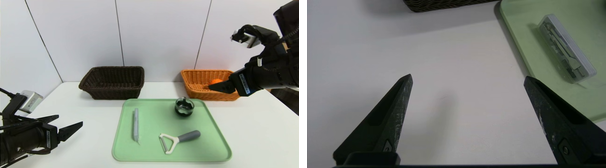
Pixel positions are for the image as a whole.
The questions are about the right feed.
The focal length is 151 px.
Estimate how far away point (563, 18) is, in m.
0.30
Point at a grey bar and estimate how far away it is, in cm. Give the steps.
Position in the image: (566, 47)
Opposite edges: (542, 19), (585, 78)
Apparent size = √((585 − 542)² + (78 − 19)²) = 73 px
True size ≈ 12.3 cm
Distance from the camera = focal length × true size ÷ apparent size = 151 × 12.3 ÷ 73 = 25.4 cm
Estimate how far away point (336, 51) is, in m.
0.25
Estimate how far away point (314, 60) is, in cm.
24.4
